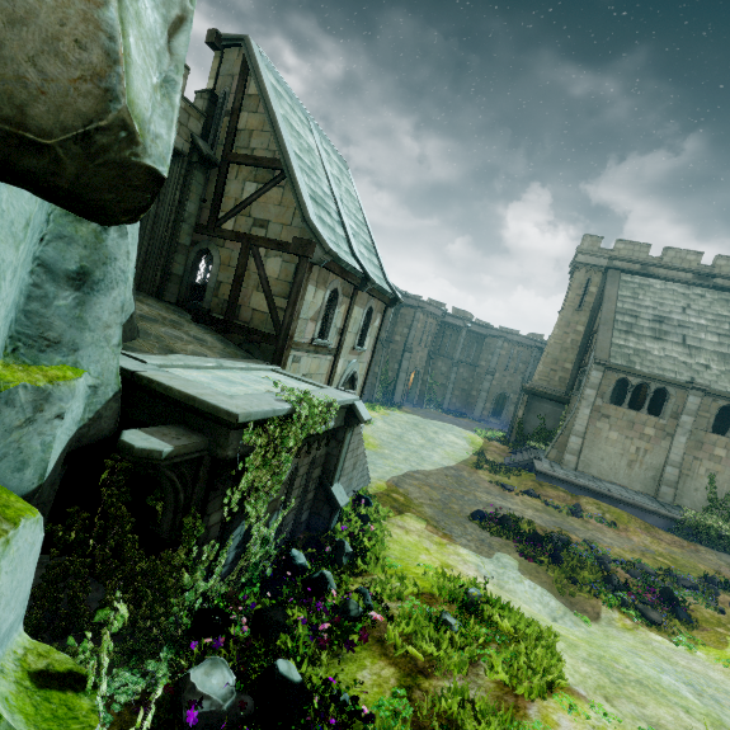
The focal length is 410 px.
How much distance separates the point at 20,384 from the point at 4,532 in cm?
196

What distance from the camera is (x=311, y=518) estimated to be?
36.6ft

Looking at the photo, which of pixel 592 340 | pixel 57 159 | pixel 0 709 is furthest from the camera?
pixel 592 340

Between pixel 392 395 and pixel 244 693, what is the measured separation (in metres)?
34.0

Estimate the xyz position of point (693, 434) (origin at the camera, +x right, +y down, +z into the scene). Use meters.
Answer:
(18.34, 3.90, 23.16)

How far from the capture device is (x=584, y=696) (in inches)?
253

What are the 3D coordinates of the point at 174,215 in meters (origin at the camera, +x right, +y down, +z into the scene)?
(-6.11, -4.79, 12.87)

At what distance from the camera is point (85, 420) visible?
19.6 feet

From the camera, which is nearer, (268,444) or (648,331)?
(268,444)

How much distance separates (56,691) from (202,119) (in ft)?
47.6

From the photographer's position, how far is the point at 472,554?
12355 millimetres

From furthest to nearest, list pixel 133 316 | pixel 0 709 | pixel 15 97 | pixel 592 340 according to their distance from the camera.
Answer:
1. pixel 592 340
2. pixel 133 316
3. pixel 0 709
4. pixel 15 97

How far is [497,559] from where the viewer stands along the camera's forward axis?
12506 mm

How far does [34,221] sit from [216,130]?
10.6 metres

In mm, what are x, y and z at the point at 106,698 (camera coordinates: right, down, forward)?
(-3414, 4390, 5227)

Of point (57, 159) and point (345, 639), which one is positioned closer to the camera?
point (57, 159)

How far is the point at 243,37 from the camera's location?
12821 millimetres

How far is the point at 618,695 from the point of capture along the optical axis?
22.3 feet

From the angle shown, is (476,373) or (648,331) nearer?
(648,331)

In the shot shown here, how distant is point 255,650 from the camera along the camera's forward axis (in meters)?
5.89

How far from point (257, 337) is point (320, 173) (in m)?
7.20

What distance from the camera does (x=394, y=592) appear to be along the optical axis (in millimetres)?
8155

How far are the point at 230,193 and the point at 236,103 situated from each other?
285 centimetres
